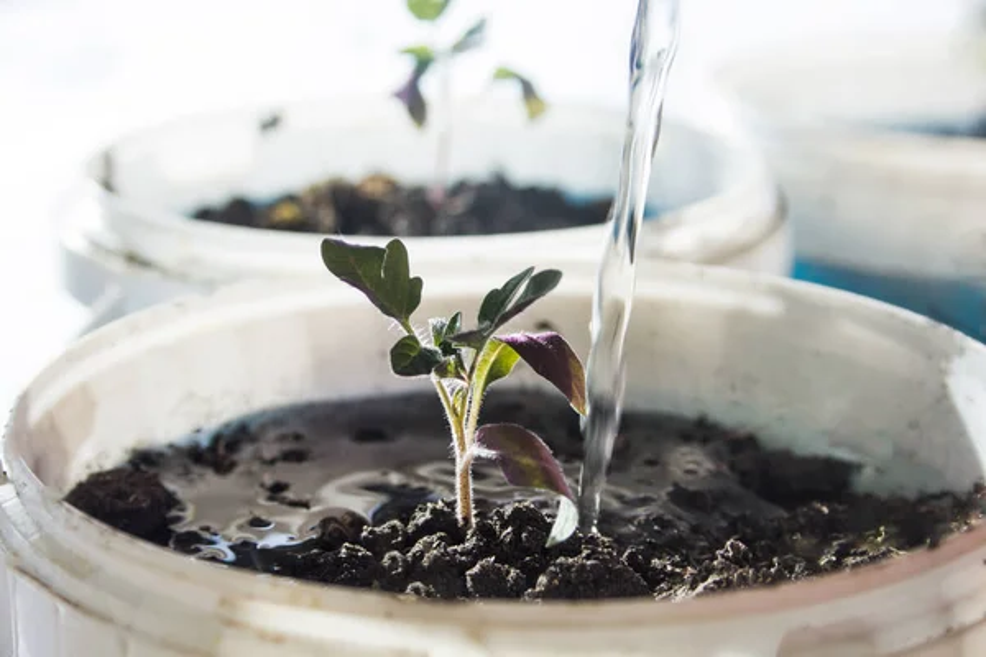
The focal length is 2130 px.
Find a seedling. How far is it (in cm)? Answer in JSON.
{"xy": [474, 367], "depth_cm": 38.7}
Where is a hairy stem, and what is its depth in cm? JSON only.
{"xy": [459, 455], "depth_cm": 39.4}
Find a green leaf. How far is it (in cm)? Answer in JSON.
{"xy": [508, 304], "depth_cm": 38.3}
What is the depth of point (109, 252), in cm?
54.8
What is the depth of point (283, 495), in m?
0.44
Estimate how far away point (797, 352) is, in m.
0.48
